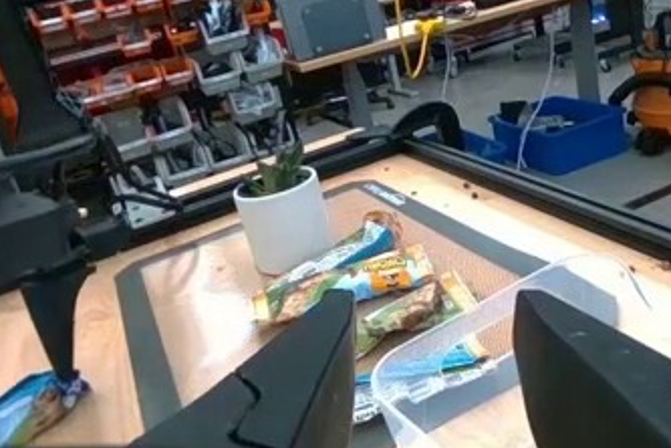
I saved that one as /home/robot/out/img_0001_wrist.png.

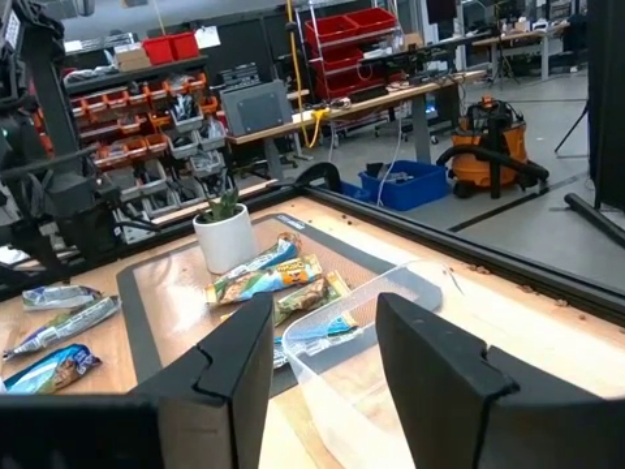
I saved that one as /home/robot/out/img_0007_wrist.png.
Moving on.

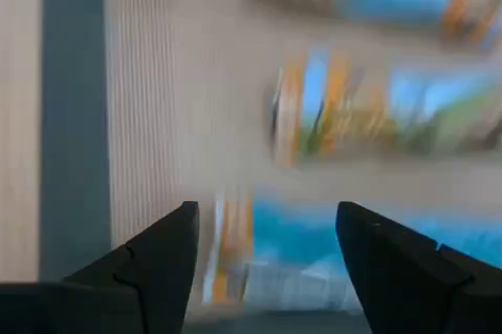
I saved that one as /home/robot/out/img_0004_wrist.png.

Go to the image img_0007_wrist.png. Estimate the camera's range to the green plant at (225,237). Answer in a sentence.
It's about 546 millimeters away.
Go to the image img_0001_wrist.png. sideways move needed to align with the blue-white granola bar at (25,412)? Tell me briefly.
Around 229 millimeters left.
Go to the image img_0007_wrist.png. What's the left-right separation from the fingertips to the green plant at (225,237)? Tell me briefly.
Approximately 89 millimeters left.
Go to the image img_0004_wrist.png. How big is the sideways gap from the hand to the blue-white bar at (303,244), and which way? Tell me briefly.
16 millimeters right or so.
